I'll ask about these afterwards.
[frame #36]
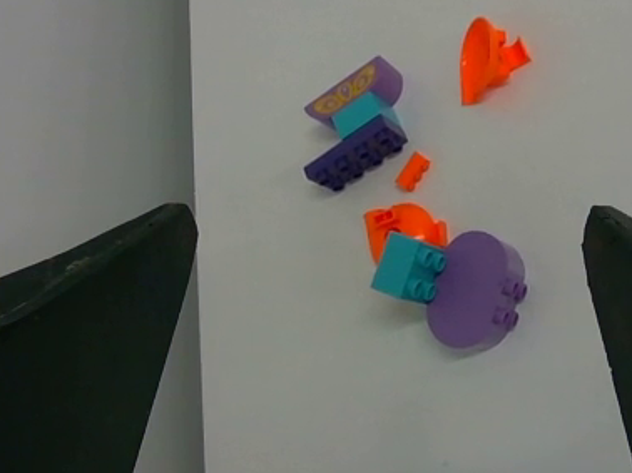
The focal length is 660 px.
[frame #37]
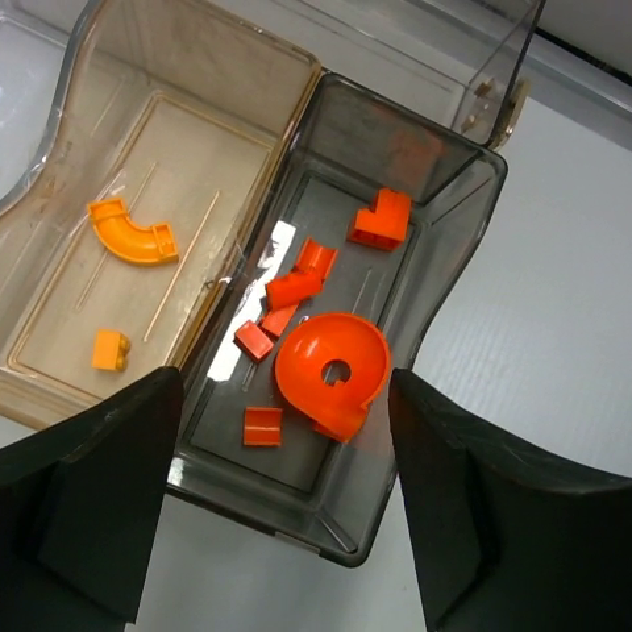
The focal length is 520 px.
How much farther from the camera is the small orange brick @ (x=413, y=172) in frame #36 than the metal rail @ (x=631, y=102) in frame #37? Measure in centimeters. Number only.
10.2
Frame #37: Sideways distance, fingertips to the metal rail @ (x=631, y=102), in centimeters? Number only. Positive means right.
21.2
